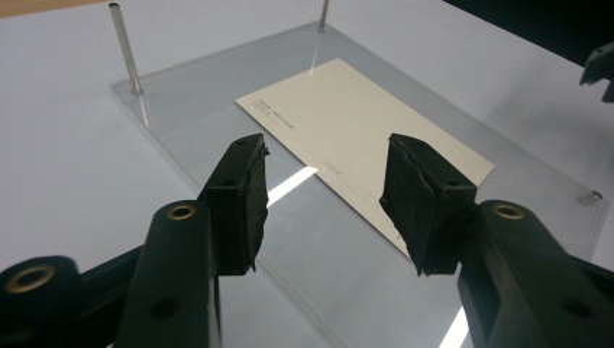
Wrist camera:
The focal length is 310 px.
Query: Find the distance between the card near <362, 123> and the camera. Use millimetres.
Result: Around 266 mm
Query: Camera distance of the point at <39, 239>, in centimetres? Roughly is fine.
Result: Around 16 cm
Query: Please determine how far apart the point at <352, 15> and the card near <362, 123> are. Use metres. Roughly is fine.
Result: Around 0.22 m
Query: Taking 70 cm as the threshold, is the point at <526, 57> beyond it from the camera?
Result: No
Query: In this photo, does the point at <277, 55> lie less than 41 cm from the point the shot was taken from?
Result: Yes
